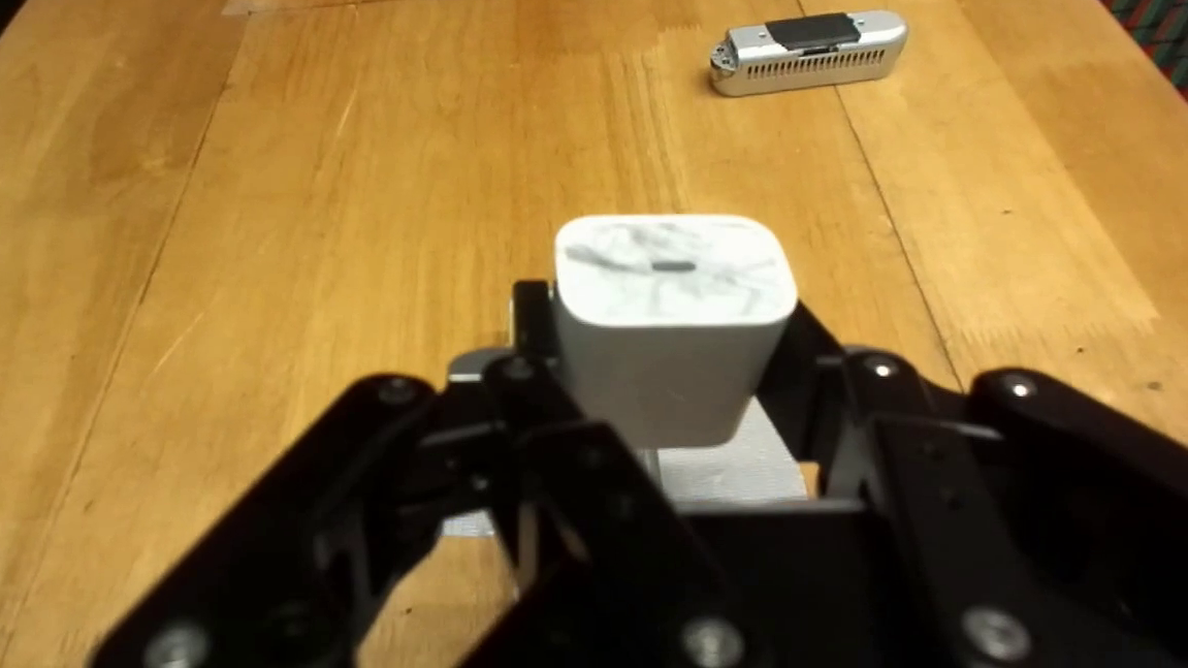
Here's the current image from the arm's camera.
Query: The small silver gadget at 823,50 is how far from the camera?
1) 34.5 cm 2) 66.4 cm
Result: 1)
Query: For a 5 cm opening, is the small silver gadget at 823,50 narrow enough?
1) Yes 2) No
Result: 1)
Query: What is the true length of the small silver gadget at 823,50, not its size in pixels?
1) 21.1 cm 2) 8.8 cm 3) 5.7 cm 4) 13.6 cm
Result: 2)
